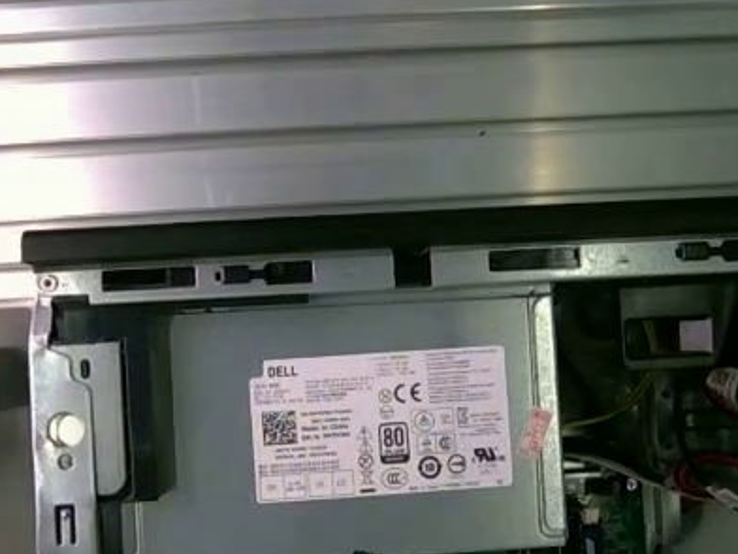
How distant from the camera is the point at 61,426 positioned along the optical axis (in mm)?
199

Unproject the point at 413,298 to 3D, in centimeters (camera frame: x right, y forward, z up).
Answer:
(1.3, 22.8, -0.7)

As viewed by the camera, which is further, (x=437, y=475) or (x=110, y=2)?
(x=110, y=2)

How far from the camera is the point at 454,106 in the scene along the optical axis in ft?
1.303

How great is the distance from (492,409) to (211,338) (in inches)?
3.42

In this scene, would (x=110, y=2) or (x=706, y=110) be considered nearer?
(x=110, y=2)

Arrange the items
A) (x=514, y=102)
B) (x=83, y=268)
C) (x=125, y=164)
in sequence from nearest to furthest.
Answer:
(x=83, y=268)
(x=125, y=164)
(x=514, y=102)

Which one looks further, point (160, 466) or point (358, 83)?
point (358, 83)

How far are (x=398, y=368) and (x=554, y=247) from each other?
5.8 cm

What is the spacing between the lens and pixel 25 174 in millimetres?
367

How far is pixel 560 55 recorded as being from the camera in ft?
1.332

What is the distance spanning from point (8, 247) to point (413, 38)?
23.4 cm

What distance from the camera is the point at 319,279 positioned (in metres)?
0.215

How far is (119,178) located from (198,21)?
3.56 inches

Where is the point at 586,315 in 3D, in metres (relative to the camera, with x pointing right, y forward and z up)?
(0.109, 0.389, -0.020)

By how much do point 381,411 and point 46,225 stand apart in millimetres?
230

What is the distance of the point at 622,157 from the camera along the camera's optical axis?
406 millimetres

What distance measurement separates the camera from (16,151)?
367 mm

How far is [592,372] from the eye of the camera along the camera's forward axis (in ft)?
1.272

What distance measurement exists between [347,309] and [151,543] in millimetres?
90

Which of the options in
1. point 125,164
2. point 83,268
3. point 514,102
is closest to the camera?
point 83,268

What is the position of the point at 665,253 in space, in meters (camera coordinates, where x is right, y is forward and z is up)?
(0.086, 0.228, 0.007)

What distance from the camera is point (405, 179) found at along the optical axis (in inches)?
15.39
